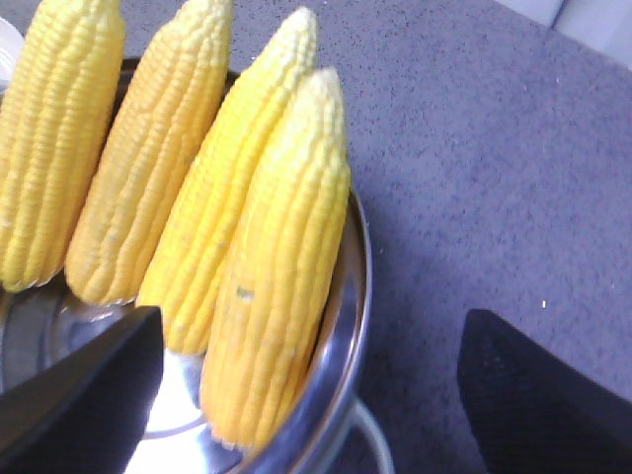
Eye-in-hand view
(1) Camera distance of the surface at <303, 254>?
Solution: 194 mm
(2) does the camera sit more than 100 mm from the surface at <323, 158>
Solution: yes
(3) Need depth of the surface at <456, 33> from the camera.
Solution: 468 mm
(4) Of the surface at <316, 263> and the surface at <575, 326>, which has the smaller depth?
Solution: the surface at <316, 263>
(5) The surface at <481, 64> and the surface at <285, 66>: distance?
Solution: 302 mm
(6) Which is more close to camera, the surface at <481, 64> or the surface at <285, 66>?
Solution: the surface at <285, 66>
